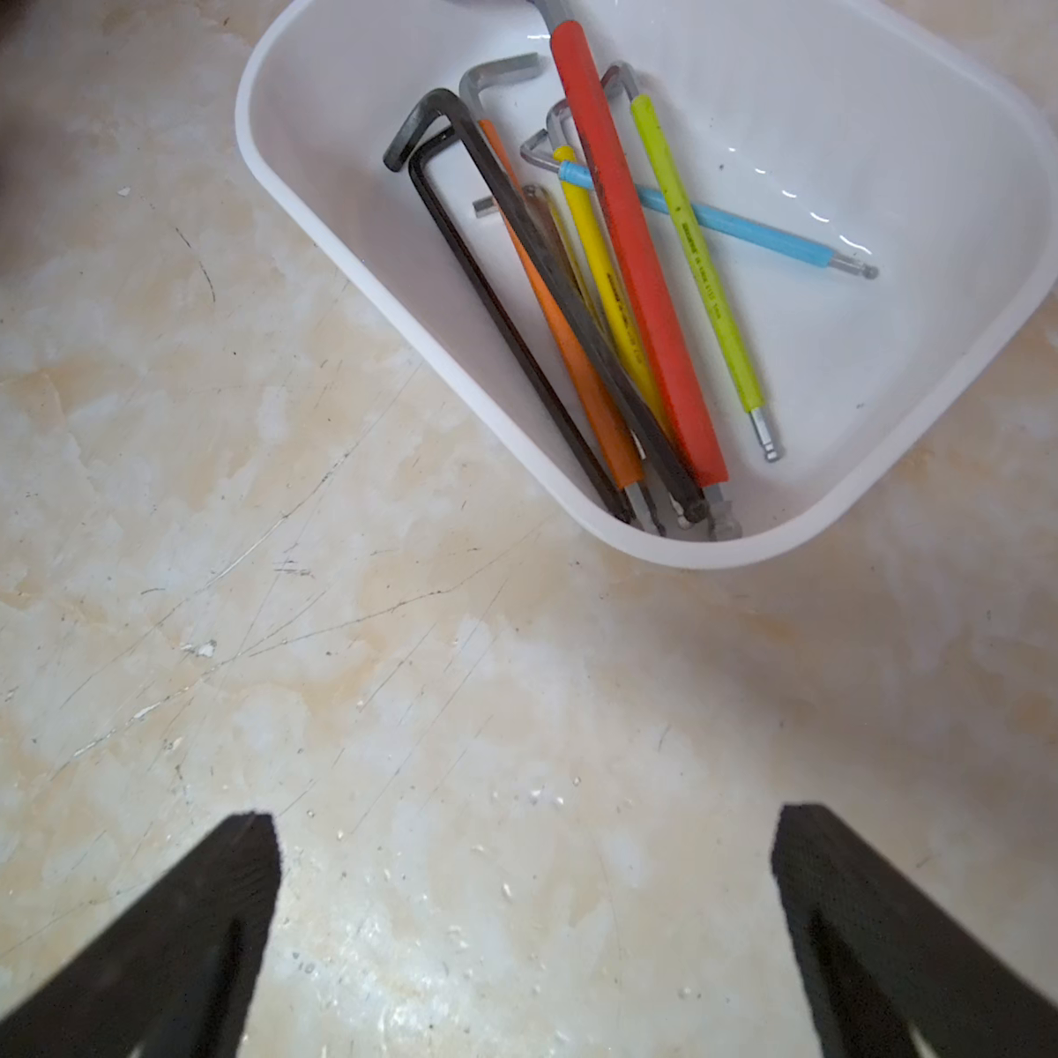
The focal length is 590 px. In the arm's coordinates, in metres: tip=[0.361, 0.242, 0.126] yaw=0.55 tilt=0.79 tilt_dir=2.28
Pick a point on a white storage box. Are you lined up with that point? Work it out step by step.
White storage box: at (307, 212)
Where the gripper would land if lowered vertically: (568, 791)
Offset right in the image ~ -0.079 m
Offset up in the image ~ 0.171 m
Image right, in the arm's axes = (cos(yaw), sin(yaw)) = (cos(0.55), sin(0.55)) = (0.853, 0.523)
Image up, in the arm's axes = (-sin(yaw), cos(yaw)) = (-0.523, 0.853)
Move = offset right * image right + offset up * image up = -0.079 * (0.853, 0.523) + 0.171 * (-0.523, 0.853) = (-0.157, 0.105) m
New position = tip + move = (0.361, 0.242) + (-0.157, 0.105) = (0.204, 0.347) m
Distance to move = sqrt((-0.157)**2 + 0.105**2) = 0.189 m
Lined up (within 0.02 m)? 0.189 >= 0.02, so no
